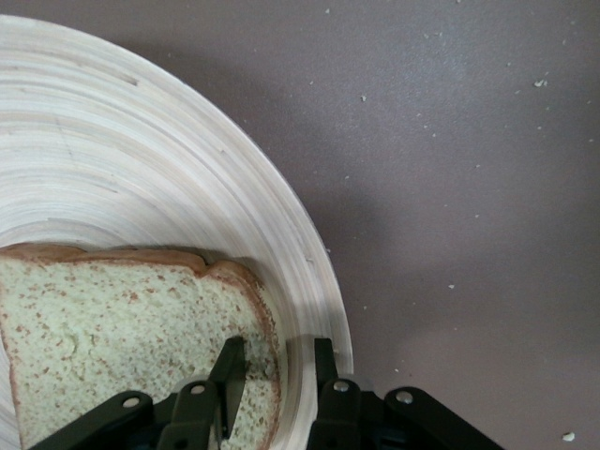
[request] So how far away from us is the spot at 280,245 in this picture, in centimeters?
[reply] 15.0 centimeters
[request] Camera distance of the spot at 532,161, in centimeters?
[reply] 17.8 centimeters
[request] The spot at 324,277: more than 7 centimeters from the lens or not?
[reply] Yes
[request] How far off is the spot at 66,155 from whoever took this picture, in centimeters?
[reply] 16.1 centimeters
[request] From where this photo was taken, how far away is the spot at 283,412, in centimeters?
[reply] 16.7 centimeters
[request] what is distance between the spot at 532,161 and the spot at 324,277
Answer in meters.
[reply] 0.121 meters
